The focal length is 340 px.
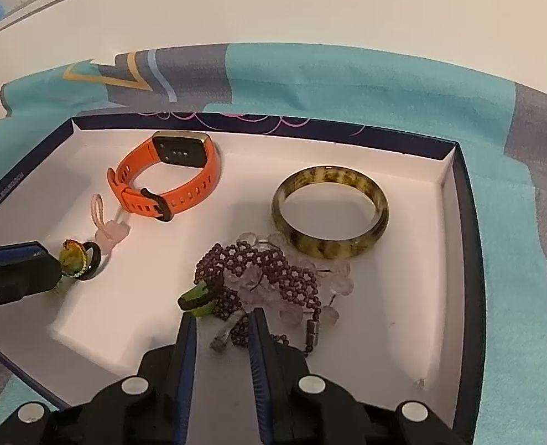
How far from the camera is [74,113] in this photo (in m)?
0.349

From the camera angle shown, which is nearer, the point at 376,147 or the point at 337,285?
the point at 337,285

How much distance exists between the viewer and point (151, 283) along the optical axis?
15.8 centimetres

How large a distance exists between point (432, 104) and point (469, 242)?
0.516 feet

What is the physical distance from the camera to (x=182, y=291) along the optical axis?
0.153 metres

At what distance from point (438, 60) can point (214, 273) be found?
24.5 cm

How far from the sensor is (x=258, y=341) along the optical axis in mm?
101

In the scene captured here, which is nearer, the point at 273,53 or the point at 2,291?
the point at 2,291

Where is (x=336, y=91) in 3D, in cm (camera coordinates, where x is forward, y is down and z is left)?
(26.8, -11.0, -5.6)

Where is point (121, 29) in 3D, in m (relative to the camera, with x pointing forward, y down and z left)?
(0.308, -0.221, 0.160)

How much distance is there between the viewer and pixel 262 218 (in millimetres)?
183

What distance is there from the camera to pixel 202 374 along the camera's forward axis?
12.5 centimetres

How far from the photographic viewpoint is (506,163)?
0.652ft

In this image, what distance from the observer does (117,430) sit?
56mm

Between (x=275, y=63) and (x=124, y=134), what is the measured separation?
0.463ft

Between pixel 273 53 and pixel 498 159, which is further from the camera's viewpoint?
pixel 273 53

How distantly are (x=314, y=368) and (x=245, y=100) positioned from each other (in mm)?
251
